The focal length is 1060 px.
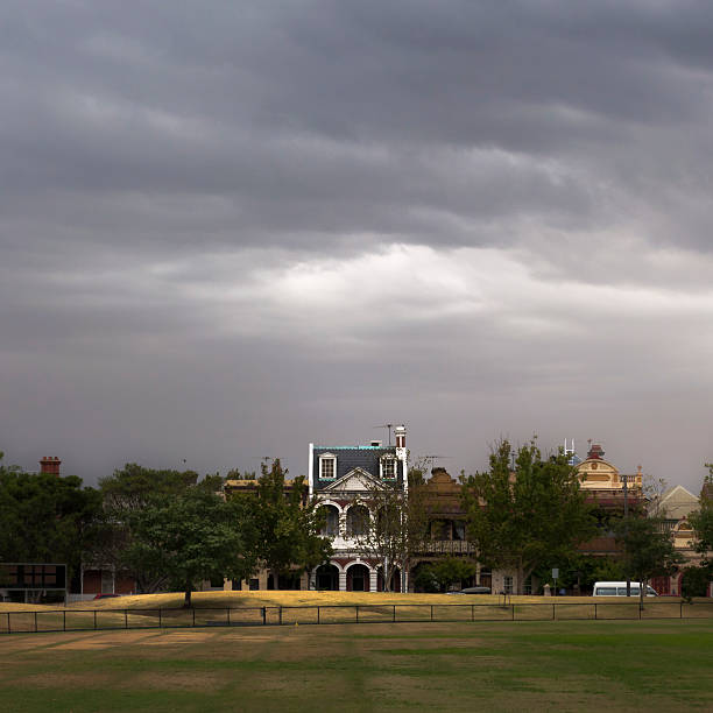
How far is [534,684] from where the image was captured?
35.4 metres

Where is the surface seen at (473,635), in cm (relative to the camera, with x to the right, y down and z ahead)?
(651, 1550, 5897)

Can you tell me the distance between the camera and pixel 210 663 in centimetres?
4322

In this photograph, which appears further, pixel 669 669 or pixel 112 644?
pixel 112 644

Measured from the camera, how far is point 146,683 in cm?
3625

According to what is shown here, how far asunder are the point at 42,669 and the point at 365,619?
1464 inches

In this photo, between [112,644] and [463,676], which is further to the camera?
[112,644]

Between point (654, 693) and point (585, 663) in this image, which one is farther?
point (585, 663)

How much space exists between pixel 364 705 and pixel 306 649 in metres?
19.9

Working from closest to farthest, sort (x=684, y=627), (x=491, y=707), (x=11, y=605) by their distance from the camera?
1. (x=491, y=707)
2. (x=684, y=627)
3. (x=11, y=605)

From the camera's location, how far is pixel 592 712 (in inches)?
1156

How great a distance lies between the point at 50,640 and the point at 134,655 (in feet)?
47.3

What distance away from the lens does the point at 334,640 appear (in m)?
56.7

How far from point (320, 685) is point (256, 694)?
3.11 meters

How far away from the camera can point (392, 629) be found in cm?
6569

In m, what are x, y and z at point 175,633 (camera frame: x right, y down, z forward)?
(-10.84, 16.56, 63.50)

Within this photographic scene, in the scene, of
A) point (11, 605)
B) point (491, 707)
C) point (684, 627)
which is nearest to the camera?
point (491, 707)

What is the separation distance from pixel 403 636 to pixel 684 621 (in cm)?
2453

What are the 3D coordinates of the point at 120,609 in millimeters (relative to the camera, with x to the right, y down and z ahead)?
(-17284, 18564, 77750)

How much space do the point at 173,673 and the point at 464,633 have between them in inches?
1017

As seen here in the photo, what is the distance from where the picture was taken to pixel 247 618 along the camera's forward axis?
78.4 m

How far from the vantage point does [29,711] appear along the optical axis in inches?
1180

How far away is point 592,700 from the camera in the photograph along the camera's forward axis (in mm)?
31609
